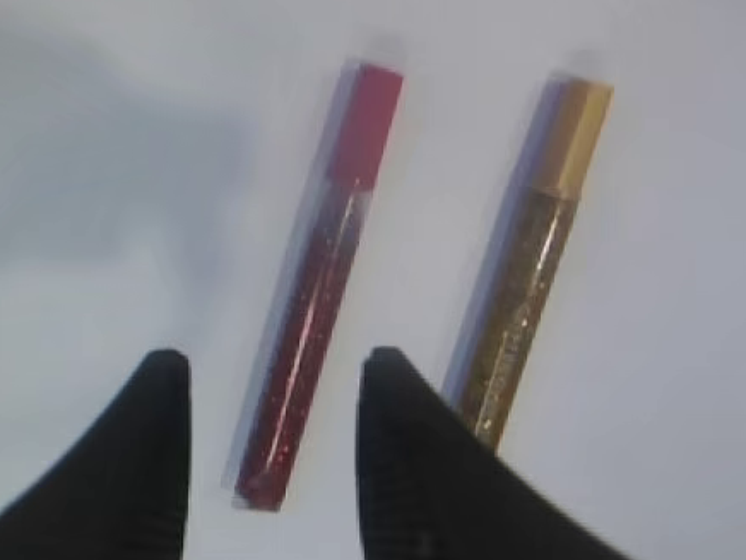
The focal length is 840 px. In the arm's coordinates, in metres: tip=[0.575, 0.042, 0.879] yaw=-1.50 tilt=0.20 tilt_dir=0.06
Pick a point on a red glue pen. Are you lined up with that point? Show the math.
Red glue pen: at (319, 285)
Spot straight below the gripper: (269, 232)
Error right in the image ~ 0.013 m
Error up in the image ~ -0.012 m
Image right, in the arm's axes = (cos(yaw), sin(yaw)) = (cos(-1.50), sin(-1.50)) = (0.071, -0.997)
Image up, in the arm's axes = (-sin(yaw), cos(yaw)) = (0.997, 0.071)
Move = error right * image right + error up * image up = 0.013 * (0.071, -0.997) + (-0.012) * (0.997, 0.071) = (-0.011, -0.014) m
Target = tip + move = (0.575, 0.042) + (-0.011, -0.014) = (0.564, 0.028) m
Length of the move = sqrt((-0.011)**2 + (-0.014)**2) = 0.018 m
Lined up (within 0.02 m)? 0.018 < 0.02, so yes
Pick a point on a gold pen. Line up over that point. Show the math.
Gold pen: at (532, 256)
Spot straight below the gripper: (269, 232)
Error right in the image ~ 0.070 m
Error up in the image ~ -0.004 m
Image right, in the arm's axes = (cos(yaw), sin(yaw)) = (cos(-1.50), sin(-1.50)) = (0.071, -0.997)
Image up, in the arm's axes = (-sin(yaw), cos(yaw)) = (0.997, 0.071)
Move = error right * image right + error up * image up = 0.070 * (0.071, -0.997) + (-0.004) * (0.997, 0.071) = (0.001, -0.070) m
Target = tip + move = (0.575, 0.042) + (0.001, -0.070) = (0.576, -0.028) m
Length of the move = sqrt(0.001**2 + (-0.070)**2) = 0.070 m
Lined up to begin with (within 0.02 m)? 0.070 >= 0.02, so no
